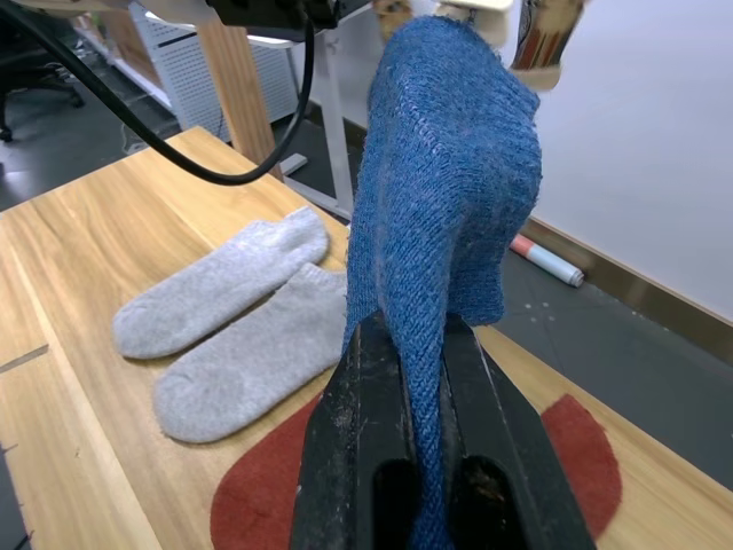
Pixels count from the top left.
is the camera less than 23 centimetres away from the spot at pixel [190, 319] No.
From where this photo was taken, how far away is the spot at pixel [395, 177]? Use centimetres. The spot at pixel [395, 177] has a depth from the camera of 9.3 centimetres.
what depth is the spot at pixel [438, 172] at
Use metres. The depth of the spot at pixel [438, 172] is 0.088 metres.
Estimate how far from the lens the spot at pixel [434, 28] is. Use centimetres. Relative to the camera, the spot at pixel [434, 28] sits at a depth of 12.8 centimetres.
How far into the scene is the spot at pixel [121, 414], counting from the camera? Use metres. The camera is separated from the spot at pixel [121, 414] by 0.301 metres.
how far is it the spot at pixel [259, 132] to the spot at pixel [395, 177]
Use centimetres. Between the spot at pixel [259, 132] and the spot at pixel [395, 177], the distance is 46.9 centimetres.
